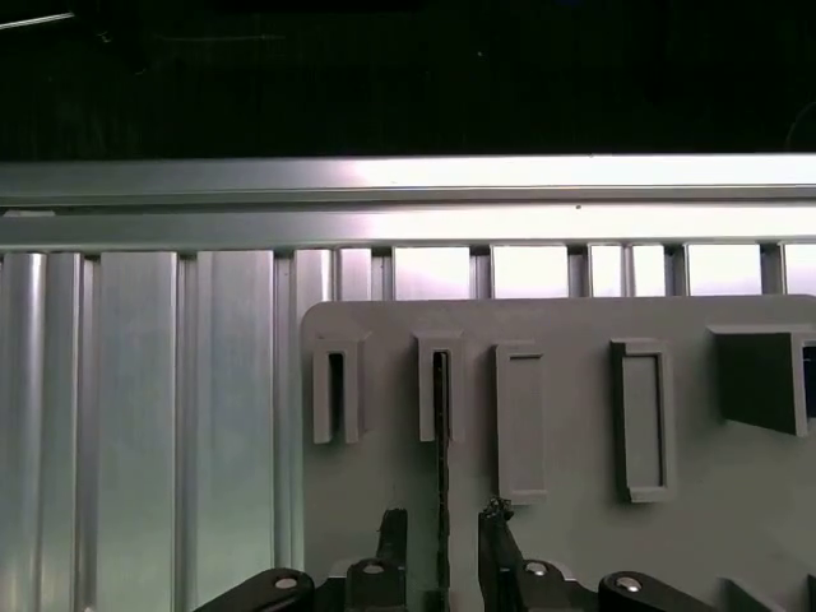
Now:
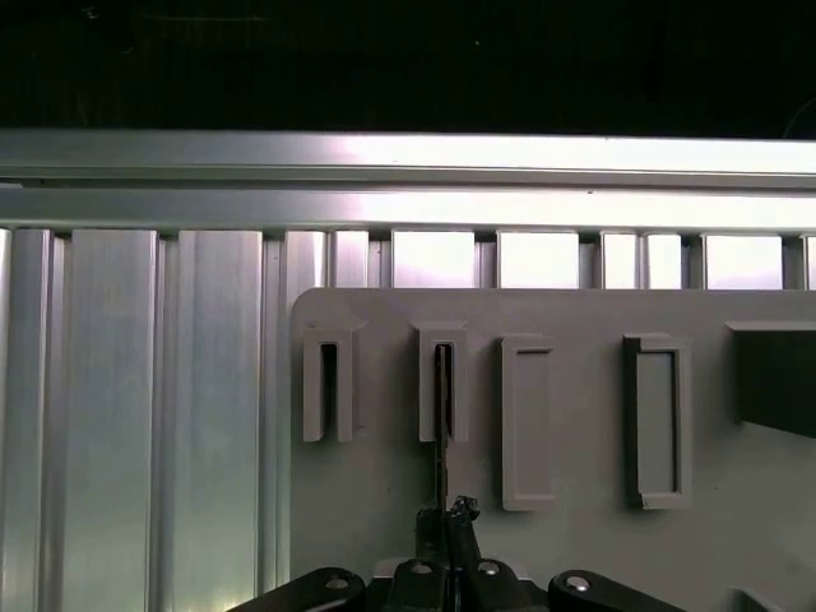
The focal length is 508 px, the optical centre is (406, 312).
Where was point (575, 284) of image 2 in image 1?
[565, 293]
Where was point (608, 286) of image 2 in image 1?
[596, 294]
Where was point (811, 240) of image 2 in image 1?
[788, 247]
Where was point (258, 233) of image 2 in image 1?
[269, 252]
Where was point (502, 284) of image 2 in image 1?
[496, 295]
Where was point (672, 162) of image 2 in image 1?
[654, 177]
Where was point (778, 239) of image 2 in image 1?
[756, 246]
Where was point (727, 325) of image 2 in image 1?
[708, 329]
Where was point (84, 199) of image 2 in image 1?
[110, 224]
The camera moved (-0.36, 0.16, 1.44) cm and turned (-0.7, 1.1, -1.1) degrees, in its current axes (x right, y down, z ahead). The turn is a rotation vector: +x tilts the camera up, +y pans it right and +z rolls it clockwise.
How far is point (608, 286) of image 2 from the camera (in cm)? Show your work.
In image 1: (596, 294)
Lens distortion: small
With the camera's turn undone = (596, 294) rotated by (0.7, -1.1, 1.1) degrees = (585, 291)
Shift in x = 585 - 608 = -23 px
Pixels from centre = 585 - 406 = 179 px
Depth = (focal length * move right - pixels from centre * move ahead) / shift = (508 * (-0.36) - 179 * 1.44) / (-23) = (-182.88 - 257.76) / (-23) = -440.64 / (-23) = 19.2 cm
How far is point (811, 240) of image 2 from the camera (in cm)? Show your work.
In image 1: (788, 247)
Lens distortion: small
With the camera's turn undone = (788, 247) rotated by (0.7, -1.1, 1.1) degrees = (775, 249)
Shift in x = 775 - 811 = -36 px
Pixels from centre = 775 - 406 = 369 px
Depth = (focal length * move right - pixels from centre * move ahead) / shift = (508 * (-0.36) - 369 * 1.44) / (-36) = (-182.88 - 531.36) / (-36) = -714.24 / (-36) = 19.8 cm
